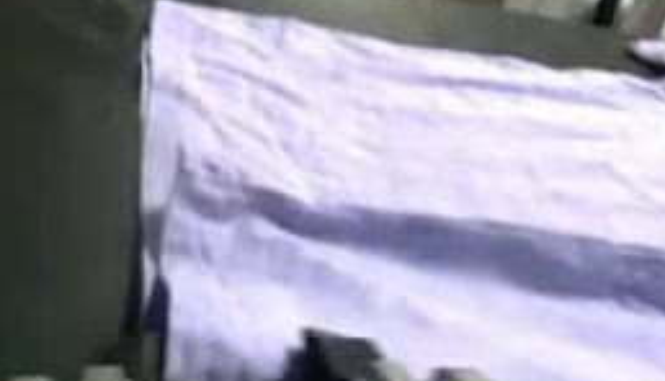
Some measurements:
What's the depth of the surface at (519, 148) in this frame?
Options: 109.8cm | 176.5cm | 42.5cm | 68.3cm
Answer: 42.5cm
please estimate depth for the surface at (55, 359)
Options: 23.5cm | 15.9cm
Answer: 23.5cm
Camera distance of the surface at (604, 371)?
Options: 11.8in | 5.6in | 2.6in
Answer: 11.8in
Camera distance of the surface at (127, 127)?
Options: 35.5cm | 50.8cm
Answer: 35.5cm
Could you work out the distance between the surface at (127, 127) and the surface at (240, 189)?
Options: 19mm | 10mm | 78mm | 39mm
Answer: 78mm
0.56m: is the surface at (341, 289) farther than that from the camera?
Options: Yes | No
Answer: No
